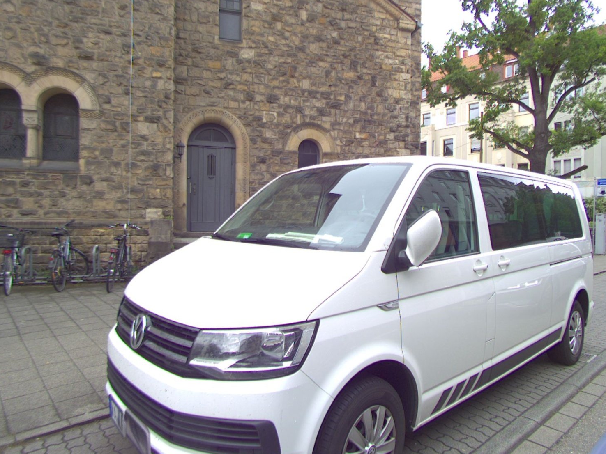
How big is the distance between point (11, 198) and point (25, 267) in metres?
1.46

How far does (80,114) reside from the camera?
8.41 m

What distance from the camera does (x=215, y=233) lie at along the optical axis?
3264 mm

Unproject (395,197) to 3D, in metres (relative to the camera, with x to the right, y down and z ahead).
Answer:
(0.53, -0.16, 2.33)

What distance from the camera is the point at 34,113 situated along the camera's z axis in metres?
8.23

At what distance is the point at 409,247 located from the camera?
10.8ft

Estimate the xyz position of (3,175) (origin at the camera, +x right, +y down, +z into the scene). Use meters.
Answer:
(-5.94, -0.98, 8.05)

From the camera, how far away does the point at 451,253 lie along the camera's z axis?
9.63 ft

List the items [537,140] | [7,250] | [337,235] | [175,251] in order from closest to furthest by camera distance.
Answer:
[337,235] → [175,251] → [7,250] → [537,140]

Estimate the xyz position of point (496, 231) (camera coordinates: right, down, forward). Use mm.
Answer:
(1495, 34, 3152)

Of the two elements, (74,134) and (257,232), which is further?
(74,134)

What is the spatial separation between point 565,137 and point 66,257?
26.8 metres

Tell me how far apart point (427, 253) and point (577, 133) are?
1036 inches

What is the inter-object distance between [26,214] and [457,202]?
843cm

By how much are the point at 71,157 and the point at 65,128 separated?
602mm

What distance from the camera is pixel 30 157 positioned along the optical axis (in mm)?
8266

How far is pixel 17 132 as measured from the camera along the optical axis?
8425 mm

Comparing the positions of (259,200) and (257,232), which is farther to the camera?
(259,200)

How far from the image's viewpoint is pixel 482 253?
9.34 feet

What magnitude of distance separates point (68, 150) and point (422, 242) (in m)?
8.48

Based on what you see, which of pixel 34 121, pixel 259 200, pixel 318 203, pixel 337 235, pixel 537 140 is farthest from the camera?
pixel 537 140

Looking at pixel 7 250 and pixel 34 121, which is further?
pixel 34 121

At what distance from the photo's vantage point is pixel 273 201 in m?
3.60
